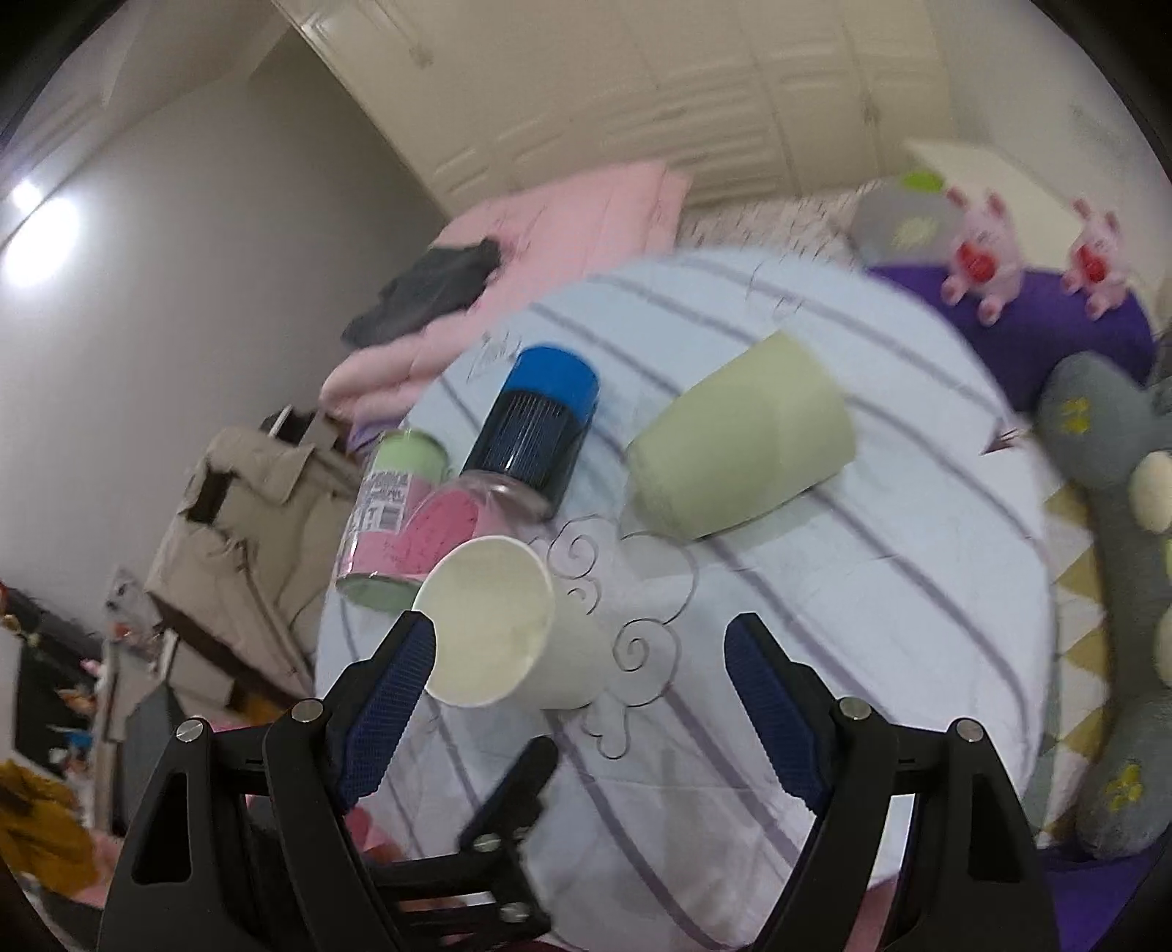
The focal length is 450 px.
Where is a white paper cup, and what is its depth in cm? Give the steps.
Pixel: (543, 659)
Opposite edges: (512, 702), (515, 539)
Size in the image = √((515 - 512)² + (702 - 539)²) = 163 px
Physical size ≈ 6.4 cm
Distance = focal length × physical size / size in the image = 450 × 6.4 / 163 = 17.7 cm
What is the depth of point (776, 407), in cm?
18.2
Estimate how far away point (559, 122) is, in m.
1.338
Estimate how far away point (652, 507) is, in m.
0.210
